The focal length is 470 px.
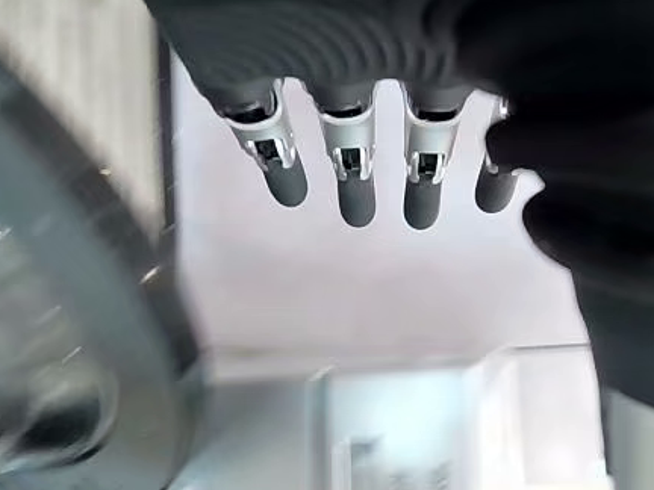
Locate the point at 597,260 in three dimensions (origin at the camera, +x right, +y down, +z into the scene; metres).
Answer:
(0.034, 0.002, 0.057)

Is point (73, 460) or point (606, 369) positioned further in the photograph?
point (73, 460)

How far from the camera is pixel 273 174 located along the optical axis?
230 millimetres

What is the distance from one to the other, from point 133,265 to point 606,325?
0.829 ft

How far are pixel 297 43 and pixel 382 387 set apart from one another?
351 millimetres

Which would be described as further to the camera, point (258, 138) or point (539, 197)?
point (258, 138)

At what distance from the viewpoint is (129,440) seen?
0.373 meters

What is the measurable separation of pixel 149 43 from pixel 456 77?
3.842 feet

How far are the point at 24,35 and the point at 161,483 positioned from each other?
0.759m

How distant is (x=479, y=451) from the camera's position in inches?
14.40

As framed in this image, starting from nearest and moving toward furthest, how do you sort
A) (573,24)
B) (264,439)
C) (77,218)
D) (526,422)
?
(573,24), (77,218), (264,439), (526,422)

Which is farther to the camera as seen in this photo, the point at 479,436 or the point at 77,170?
the point at 479,436

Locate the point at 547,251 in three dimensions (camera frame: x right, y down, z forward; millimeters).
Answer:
(44, 1, 89)

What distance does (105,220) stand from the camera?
27.1 cm

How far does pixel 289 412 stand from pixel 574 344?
22.36 inches

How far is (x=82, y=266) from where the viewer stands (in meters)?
0.281

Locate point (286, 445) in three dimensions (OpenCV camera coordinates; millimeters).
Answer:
(-34, 174, 409)

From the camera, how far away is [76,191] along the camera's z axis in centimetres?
26.5

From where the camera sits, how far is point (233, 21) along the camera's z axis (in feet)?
0.233

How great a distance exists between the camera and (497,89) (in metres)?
0.060

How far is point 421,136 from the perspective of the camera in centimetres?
19.3

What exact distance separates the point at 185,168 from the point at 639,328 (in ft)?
3.325

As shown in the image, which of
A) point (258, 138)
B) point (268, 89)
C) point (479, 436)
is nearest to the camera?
point (268, 89)
